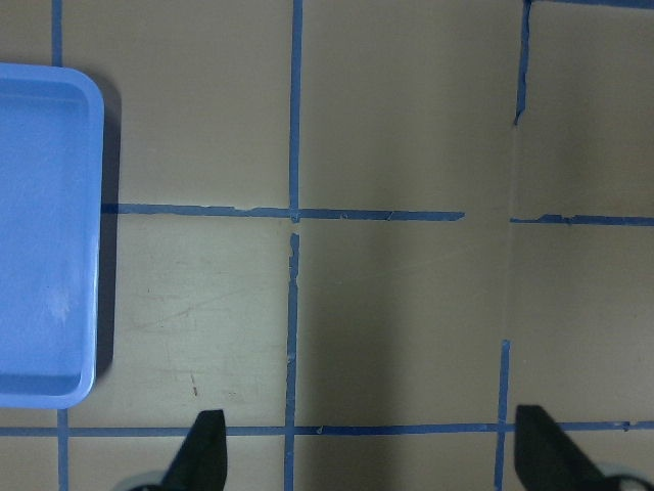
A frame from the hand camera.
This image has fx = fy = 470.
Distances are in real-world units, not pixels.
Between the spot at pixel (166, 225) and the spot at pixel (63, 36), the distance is 8.3 inches.
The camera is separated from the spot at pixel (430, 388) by 20.9 inches.
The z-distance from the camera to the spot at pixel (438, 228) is 20.3 inches.
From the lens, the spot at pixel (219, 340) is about 20.0 inches away.
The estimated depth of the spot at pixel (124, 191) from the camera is 19.1 inches.
